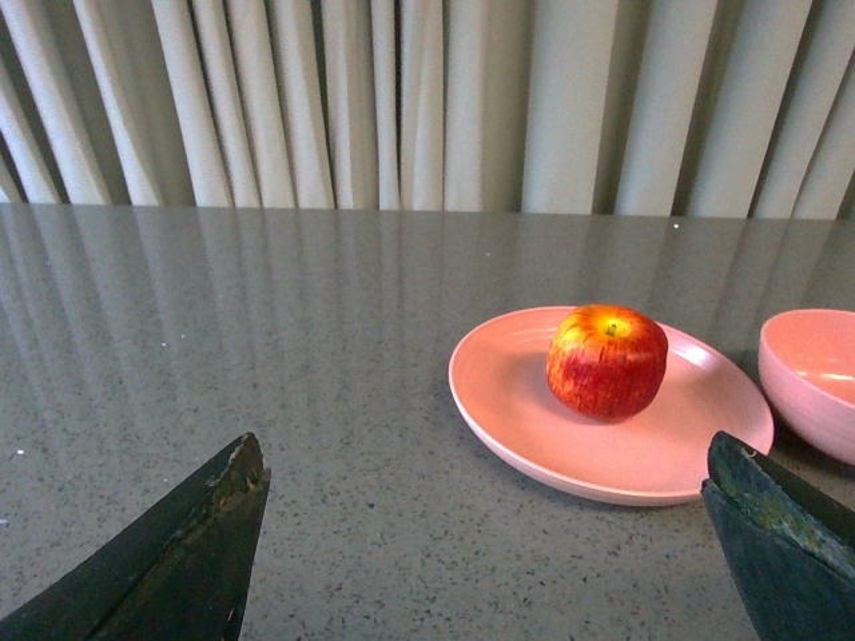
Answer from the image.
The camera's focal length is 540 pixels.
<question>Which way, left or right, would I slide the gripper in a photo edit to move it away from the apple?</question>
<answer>left</answer>
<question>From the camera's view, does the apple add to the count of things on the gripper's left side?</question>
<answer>no</answer>
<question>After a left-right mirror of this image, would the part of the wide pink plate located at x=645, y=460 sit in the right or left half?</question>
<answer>left</answer>
